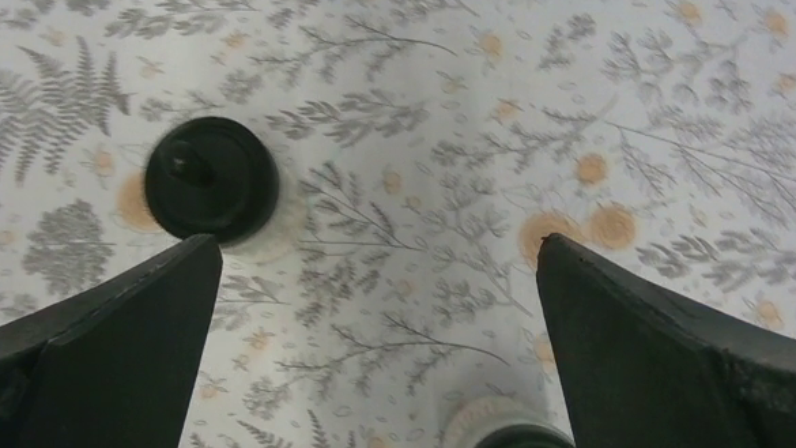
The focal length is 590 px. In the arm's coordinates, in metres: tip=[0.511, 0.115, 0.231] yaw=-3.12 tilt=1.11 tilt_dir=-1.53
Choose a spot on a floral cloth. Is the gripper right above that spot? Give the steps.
Floral cloth: pixel (603, 78)
Where the gripper would land: (395, 287)
Error right in the image: about 0.141 m
Error up in the image: about 0.137 m
Image right, in the arm's axes = (cos(yaw), sin(yaw)) = (cos(-3.12), sin(-3.12)) = (-1.000, -0.022)
Image up, in the arm's axes = (-sin(yaw), cos(yaw)) = (0.022, -1.000)
Move = error right * image right + error up * image up = 0.141 * (-1.000, -0.022) + 0.137 * (0.022, -1.000) = (-0.138, -0.140) m
New position = tip + move = (0.511, 0.115) + (-0.138, -0.140) = (0.373, -0.025) m
Length of the move = sqrt((-0.138)^2 + (-0.140)^2) = 0.197 m
Lined up (within 0.02 m)? 0.197 >= 0.02, so no
